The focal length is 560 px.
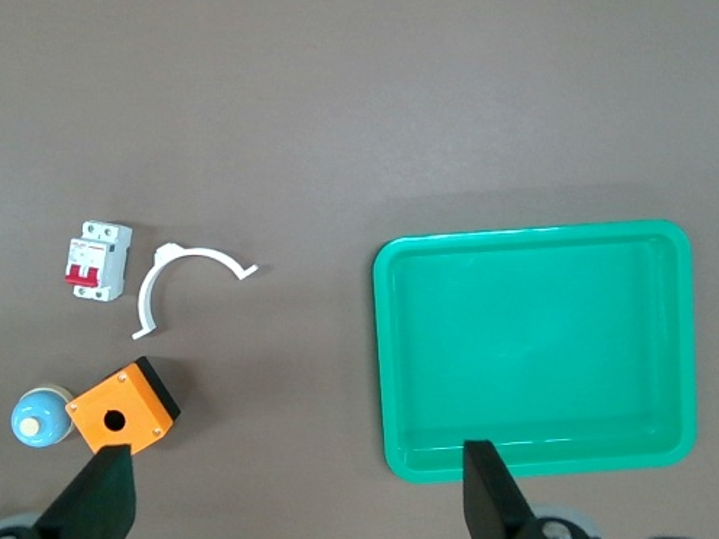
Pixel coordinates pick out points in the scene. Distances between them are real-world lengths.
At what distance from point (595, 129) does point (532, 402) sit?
0.304 m

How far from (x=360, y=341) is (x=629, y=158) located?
13.84 inches

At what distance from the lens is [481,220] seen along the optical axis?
2.003ft

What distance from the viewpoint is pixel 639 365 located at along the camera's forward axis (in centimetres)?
63.3

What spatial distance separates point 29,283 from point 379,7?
482mm

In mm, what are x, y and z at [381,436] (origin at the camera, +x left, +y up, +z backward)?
(-24, -186, -632)

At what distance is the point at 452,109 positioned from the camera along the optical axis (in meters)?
0.597

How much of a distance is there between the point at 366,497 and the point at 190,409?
0.220 meters

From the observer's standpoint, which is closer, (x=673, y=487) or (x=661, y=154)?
(x=661, y=154)

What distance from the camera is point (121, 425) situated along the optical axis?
56.2cm

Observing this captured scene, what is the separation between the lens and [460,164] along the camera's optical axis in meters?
0.603

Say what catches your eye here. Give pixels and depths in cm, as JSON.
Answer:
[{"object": "clip", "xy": [168, 254], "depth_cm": 58.9}, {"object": "circuit breaker", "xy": [97, 262], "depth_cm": 53.4}, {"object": "green tray", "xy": [535, 349], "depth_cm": 62.6}]

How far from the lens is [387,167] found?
60.1 centimetres

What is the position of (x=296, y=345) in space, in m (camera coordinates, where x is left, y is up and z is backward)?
(0.070, -0.083, -0.618)

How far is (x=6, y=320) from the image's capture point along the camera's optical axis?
1.978 ft

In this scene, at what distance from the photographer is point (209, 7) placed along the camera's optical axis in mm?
575

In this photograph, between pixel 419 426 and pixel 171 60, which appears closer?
pixel 171 60
